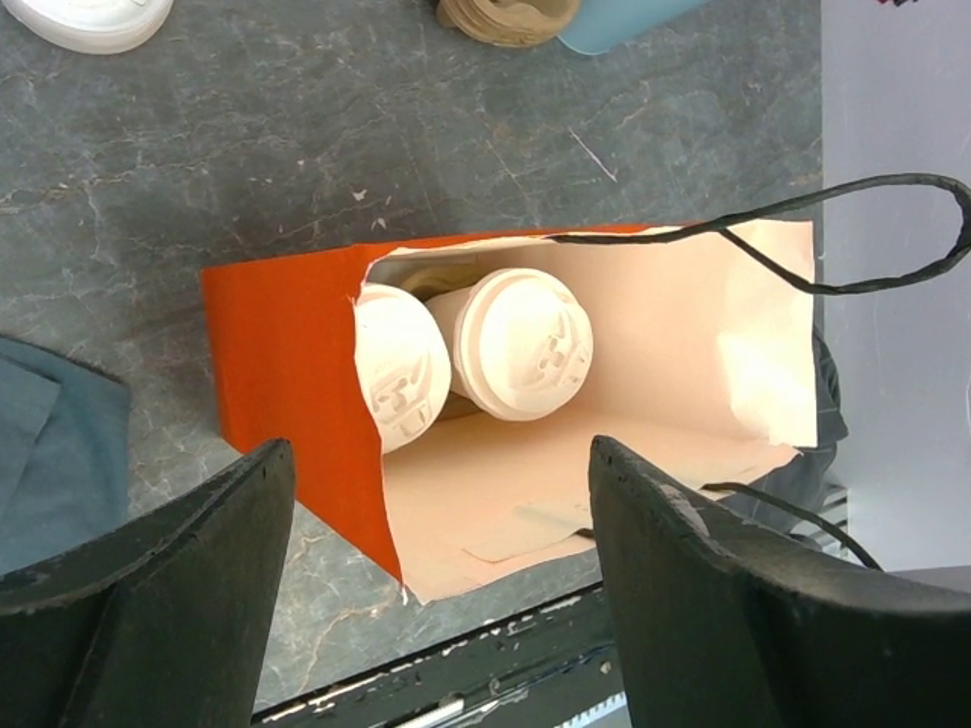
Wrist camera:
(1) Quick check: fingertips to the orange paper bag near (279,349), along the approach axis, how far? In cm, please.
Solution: 11.0 cm
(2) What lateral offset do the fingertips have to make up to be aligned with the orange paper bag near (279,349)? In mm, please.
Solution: left by 71 mm
